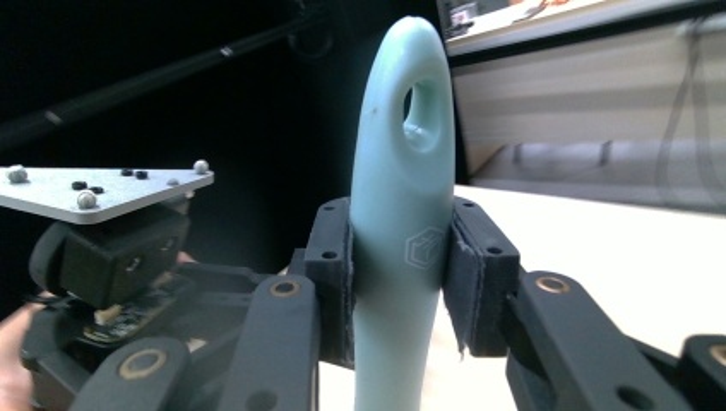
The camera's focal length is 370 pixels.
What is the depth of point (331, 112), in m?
1.63
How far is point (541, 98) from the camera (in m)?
1.42
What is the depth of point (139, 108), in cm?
116.3
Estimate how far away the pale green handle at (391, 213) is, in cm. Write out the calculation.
Actual size ≈ 2.3 cm
Edges: (351, 211), (449, 218)
Size in pixels = √((449 - 351)² + (218 - 211)²) = 98 px
Depth = focal length × actual size / size in pixels = 370 × 2.3 / 98 = 8.7 cm
